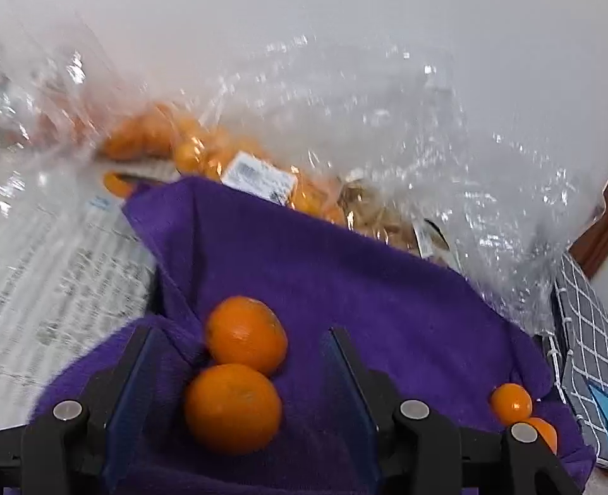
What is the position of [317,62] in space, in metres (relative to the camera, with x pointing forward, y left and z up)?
(0.349, -0.018, 0.178)

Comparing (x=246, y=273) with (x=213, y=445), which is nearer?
(x=213, y=445)

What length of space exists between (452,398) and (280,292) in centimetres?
14.8

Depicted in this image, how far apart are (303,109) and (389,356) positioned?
0.797 feet

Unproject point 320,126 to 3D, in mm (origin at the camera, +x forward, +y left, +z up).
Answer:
(376, -18, 120)

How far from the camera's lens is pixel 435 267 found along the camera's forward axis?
0.335 m

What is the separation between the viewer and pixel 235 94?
0.341 m

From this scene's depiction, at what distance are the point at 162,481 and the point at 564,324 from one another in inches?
17.29

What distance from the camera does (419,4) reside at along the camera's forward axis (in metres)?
0.374

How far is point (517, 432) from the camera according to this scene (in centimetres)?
7.0

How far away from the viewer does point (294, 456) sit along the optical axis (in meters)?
0.165

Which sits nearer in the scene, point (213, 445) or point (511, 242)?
point (213, 445)

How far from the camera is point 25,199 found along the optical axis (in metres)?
0.205

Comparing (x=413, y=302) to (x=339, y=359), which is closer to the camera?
(x=339, y=359)

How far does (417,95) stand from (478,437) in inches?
16.24

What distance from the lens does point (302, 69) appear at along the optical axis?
0.351 meters

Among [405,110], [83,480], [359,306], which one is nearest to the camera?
[83,480]

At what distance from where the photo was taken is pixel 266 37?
1.214 feet

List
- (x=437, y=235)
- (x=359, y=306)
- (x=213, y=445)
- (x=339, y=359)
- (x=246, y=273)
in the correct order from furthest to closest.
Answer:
(x=437, y=235), (x=359, y=306), (x=246, y=273), (x=213, y=445), (x=339, y=359)

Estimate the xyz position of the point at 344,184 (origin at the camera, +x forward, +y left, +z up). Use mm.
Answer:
(390, -42, 63)

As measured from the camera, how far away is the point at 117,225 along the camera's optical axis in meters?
0.238

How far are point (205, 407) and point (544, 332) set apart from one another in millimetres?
341

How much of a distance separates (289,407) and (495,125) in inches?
18.60
